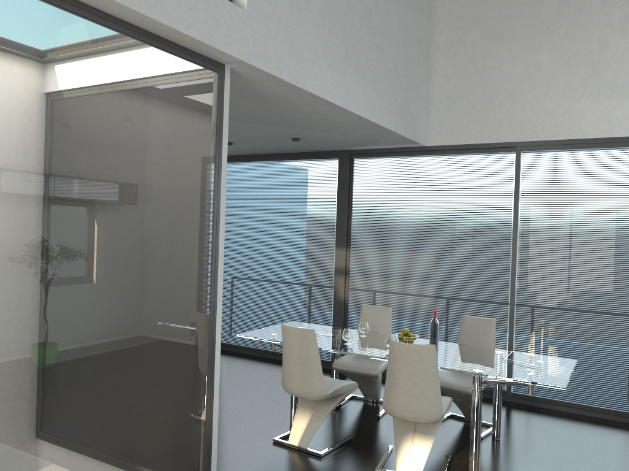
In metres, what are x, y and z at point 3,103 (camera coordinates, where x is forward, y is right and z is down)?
(2.17, -1.24, -0.53)

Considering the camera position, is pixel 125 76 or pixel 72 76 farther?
pixel 125 76

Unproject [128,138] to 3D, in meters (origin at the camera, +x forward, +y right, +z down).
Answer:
(2.72, -0.93, -0.48)

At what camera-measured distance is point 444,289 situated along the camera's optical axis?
604 cm

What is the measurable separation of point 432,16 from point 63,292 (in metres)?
5.18

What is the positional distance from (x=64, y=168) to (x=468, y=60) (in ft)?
15.5

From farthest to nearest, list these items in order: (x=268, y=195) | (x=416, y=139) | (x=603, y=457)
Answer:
(x=268, y=195) → (x=416, y=139) → (x=603, y=457)

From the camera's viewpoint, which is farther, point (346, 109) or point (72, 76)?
point (346, 109)

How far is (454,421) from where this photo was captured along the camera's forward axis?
16.4ft

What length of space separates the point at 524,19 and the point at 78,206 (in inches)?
196

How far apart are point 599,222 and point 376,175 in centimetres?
241

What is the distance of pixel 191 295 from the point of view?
3152 millimetres

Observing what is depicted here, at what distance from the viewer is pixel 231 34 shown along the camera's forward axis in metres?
3.14

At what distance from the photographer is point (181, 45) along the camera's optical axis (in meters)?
3.00

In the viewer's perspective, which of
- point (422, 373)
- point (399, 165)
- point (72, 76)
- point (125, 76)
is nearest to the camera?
point (72, 76)

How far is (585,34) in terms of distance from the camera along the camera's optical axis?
5.33 m

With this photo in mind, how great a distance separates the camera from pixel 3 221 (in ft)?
7.20

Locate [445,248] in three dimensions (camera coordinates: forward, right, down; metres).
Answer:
(6.01, 1.44, 0.15)

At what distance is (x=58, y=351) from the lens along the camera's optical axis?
243 centimetres

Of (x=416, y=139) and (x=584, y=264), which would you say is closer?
(x=584, y=264)

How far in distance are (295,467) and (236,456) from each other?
0.47 meters

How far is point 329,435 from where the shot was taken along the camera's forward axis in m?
4.55

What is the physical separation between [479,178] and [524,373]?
2.54 m
